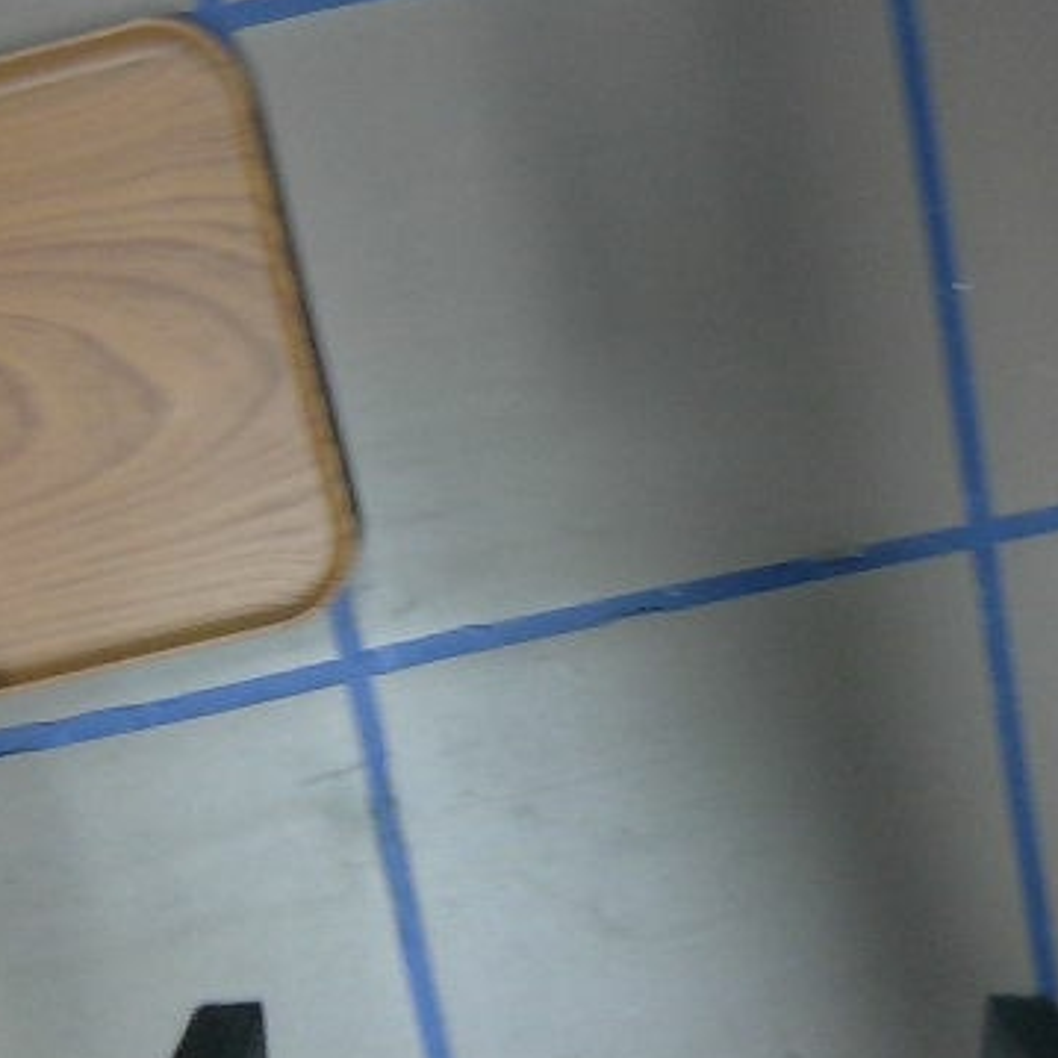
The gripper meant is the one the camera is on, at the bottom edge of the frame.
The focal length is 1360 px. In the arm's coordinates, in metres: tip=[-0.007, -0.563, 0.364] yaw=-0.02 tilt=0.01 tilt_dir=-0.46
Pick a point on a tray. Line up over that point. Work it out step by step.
Tray: pixel (1, 349)
Going straight down, the gripper lands at: (533, 604)
Gap right in the image ~ -0.196 m
Gap up in the image ~ 0.099 m
Image right, in the arm's axes = (cos(yaw), sin(yaw)) = (cos(-0.02), sin(-0.02)) = (1.000, -0.020)
Image up, in the arm's axes = (-sin(yaw), cos(yaw)) = (0.020, 1.000)
Move = gap right * image right + gap up * image up = -0.196 * (1.000, -0.020) + 0.099 * (0.020, 1.000) = (-0.194, 0.103) m
Target = tip + move = (-0.007, -0.563) + (-0.194, 0.103) = (-0.201, -0.460) m
Length of the move = sqrt((-0.194)**2 + 0.103**2) = 0.220 m
Lined up to begin with (within 0.02 m)? 0.220 >= 0.02, so no
